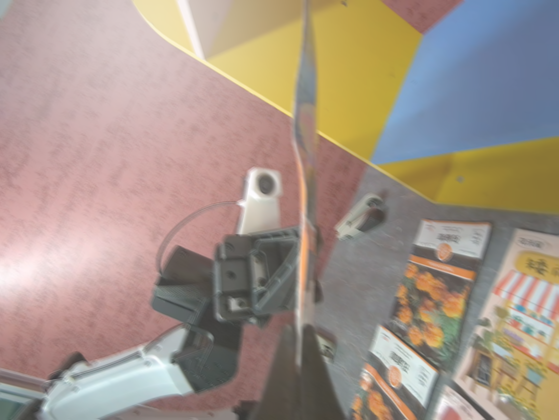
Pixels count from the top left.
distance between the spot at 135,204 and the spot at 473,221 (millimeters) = 720
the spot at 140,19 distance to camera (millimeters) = 623
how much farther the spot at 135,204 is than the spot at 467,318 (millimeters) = 374
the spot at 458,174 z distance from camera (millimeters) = 338
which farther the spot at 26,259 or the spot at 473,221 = spot at 26,259
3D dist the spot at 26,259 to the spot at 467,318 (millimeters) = 887
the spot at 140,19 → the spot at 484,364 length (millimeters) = 918
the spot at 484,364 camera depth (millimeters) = 230
